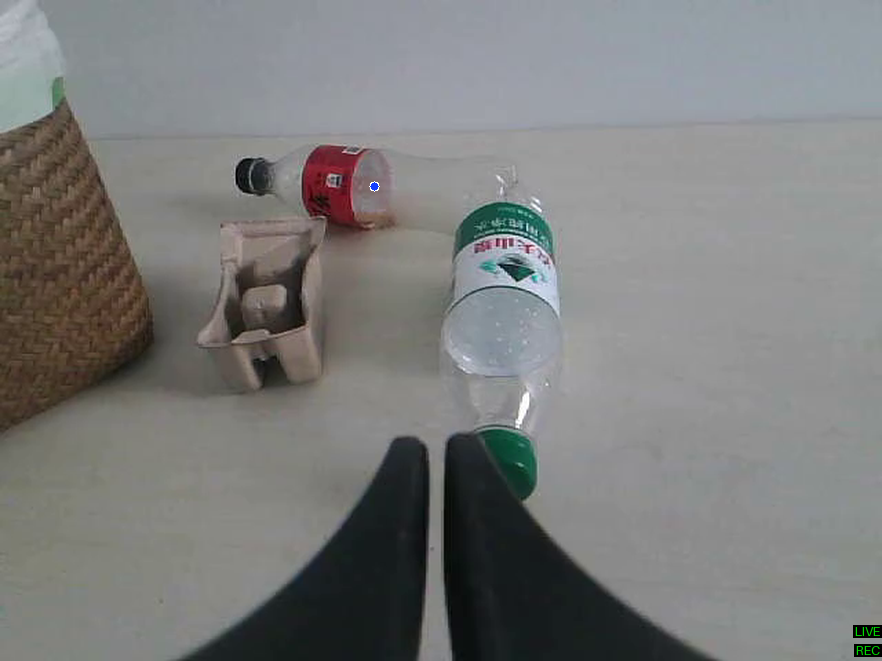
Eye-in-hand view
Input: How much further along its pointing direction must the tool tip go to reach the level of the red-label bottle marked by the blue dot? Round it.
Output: 41cm from the fingertips.
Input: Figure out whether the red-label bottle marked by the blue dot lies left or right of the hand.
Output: Should be left.
